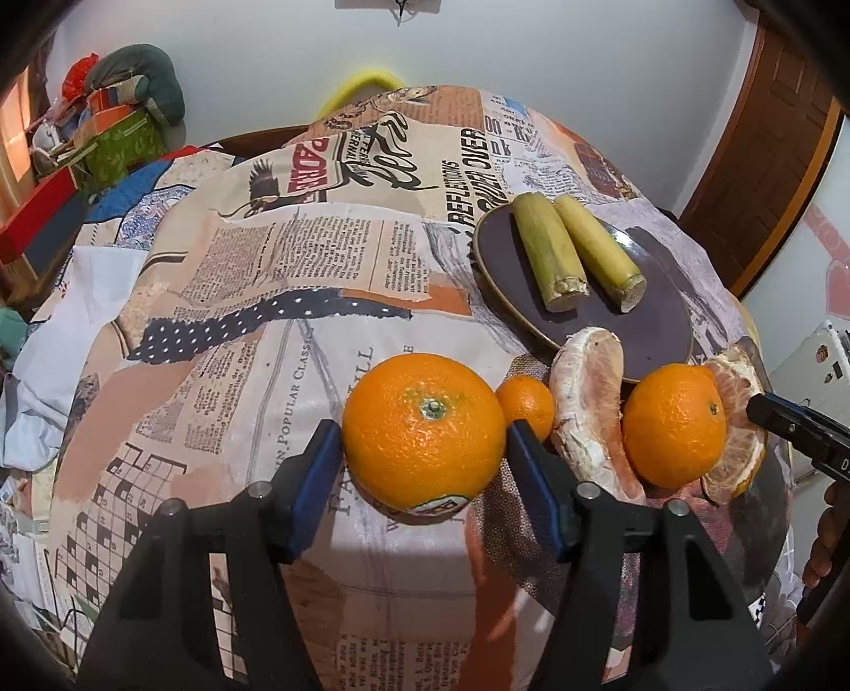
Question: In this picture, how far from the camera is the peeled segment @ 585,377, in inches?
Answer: Close to 5.6 inches.

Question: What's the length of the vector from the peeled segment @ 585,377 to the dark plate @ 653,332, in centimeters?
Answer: About 12.8 centimeters apart.

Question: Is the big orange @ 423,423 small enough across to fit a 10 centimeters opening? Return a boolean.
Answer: true

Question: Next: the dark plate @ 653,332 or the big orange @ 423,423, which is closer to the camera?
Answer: The big orange is closer.

